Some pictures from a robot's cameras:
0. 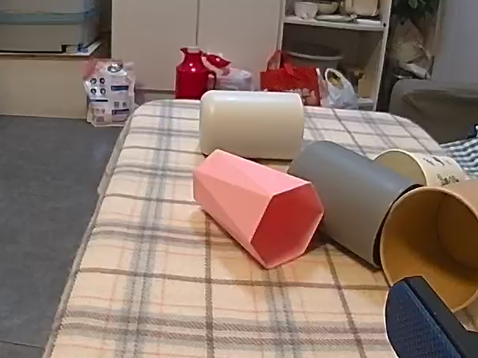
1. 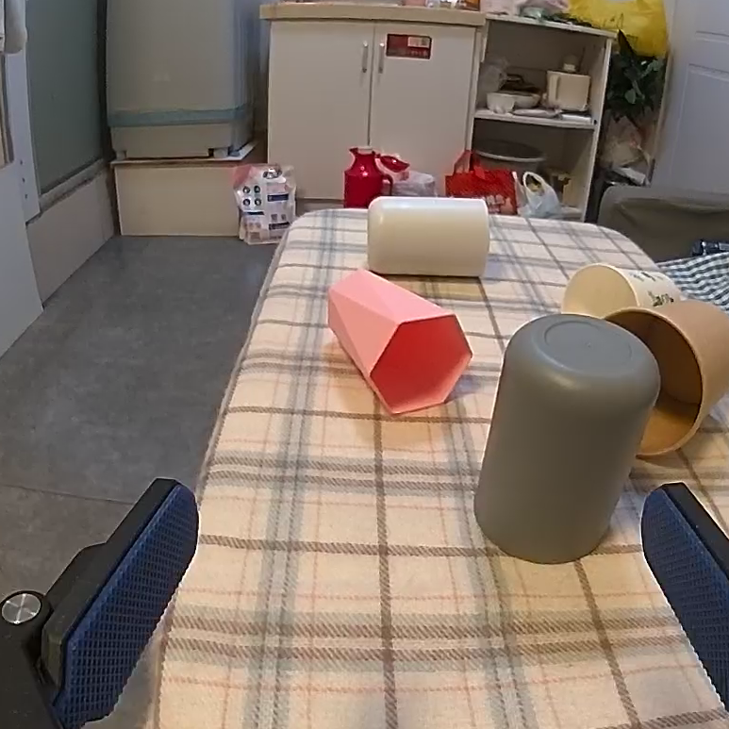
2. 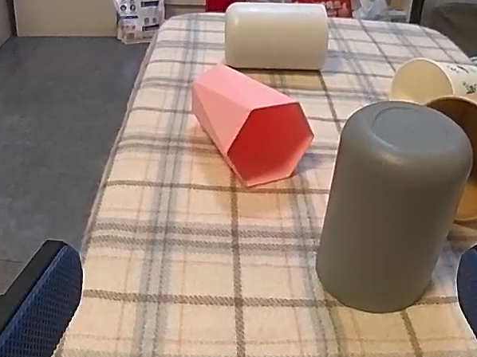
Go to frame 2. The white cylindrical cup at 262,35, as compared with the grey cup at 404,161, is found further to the left in the image.
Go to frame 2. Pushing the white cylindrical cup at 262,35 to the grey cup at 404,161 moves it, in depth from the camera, closer
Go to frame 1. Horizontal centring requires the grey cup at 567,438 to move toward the left.
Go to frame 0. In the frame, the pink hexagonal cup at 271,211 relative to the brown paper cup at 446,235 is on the left.
